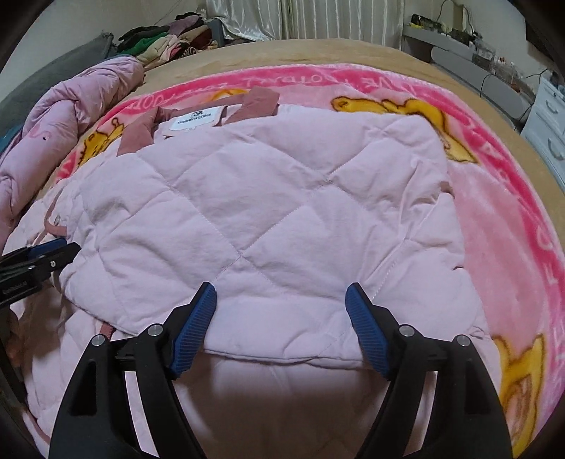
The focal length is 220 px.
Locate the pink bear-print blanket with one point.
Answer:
[494, 219]

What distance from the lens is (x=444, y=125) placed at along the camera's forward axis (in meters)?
0.23

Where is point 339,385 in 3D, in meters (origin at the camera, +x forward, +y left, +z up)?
(0.081, -0.028, -0.073)

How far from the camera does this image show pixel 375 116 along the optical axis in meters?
0.16

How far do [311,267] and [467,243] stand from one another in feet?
0.48

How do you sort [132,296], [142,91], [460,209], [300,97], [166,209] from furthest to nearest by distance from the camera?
[142,91] > [300,97] > [460,209] > [166,209] > [132,296]

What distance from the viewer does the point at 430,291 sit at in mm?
91

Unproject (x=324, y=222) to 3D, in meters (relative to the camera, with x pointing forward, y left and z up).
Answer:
(0.127, -0.026, 0.006)

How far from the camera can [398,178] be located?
124 millimetres

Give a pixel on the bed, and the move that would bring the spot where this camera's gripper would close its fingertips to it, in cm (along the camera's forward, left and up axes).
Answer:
[318,53], offset (43.4, -13.1, 66.6)

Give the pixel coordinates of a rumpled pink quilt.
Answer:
(71, 117)

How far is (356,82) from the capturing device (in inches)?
13.09

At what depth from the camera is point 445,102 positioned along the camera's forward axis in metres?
0.27

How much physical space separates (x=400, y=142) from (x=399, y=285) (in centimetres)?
10.8

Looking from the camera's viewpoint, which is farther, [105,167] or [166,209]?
[105,167]

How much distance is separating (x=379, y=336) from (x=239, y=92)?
16.95 inches

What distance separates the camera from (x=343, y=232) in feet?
0.40

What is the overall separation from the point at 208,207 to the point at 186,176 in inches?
1.32

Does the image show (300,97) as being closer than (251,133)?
No

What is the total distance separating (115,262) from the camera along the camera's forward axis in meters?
0.12
